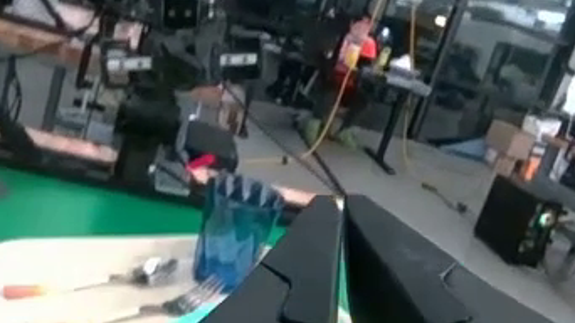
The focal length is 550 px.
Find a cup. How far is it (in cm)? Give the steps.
Location: (244, 202)
Opposite edges: (214, 275), (252, 179)
Size in the image = sqrt((252 - 214)^2 + (275 - 179)^2) = 103 px
Actual size: about 11.7 cm
Depth = focal length * actual size / size in the image = 550 * 11.7 / 103 = 62.5 cm
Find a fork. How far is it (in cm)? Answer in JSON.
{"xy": [189, 301], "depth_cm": 56.8}
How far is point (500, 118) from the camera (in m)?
5.570
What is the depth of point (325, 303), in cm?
6.4
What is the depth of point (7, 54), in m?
1.708
